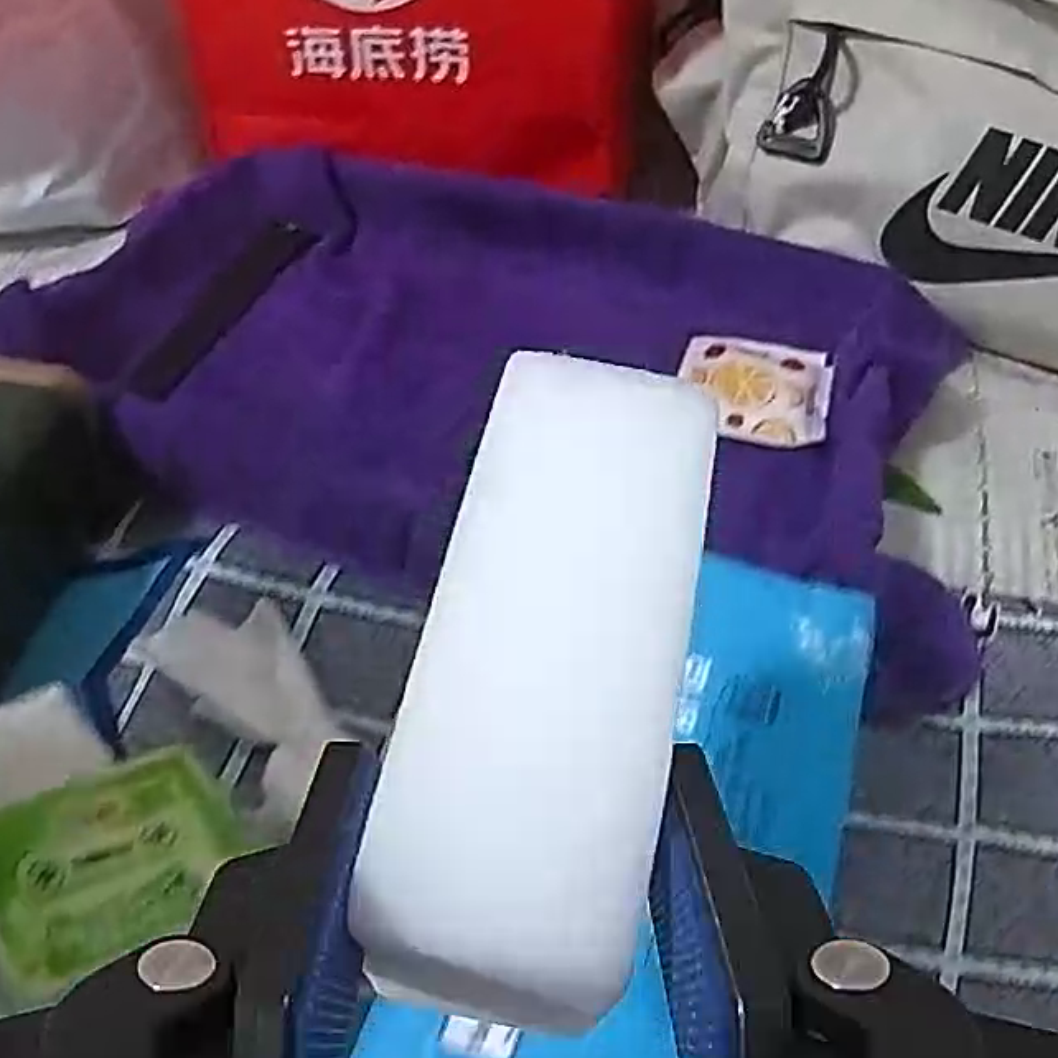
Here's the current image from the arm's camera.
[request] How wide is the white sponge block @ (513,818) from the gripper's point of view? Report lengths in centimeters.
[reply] 2.9 centimeters
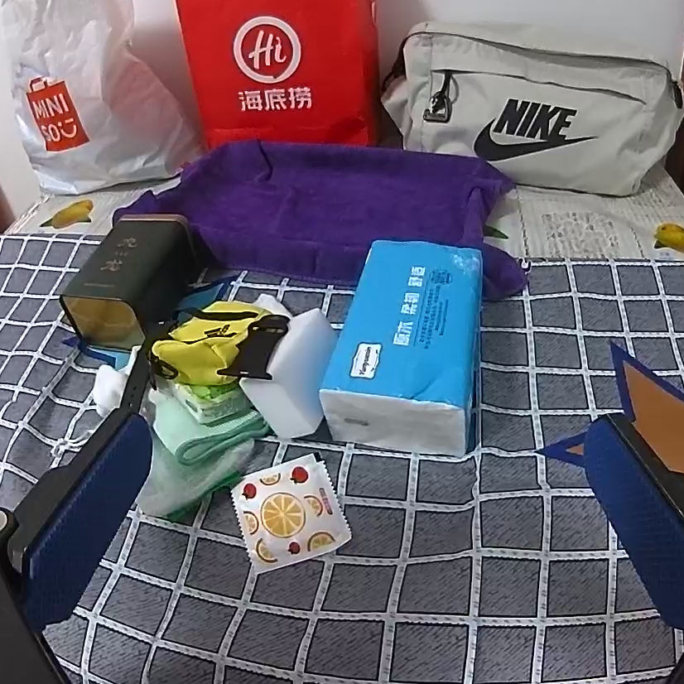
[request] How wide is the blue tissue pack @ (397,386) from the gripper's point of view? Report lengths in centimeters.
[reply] 8.8 centimeters
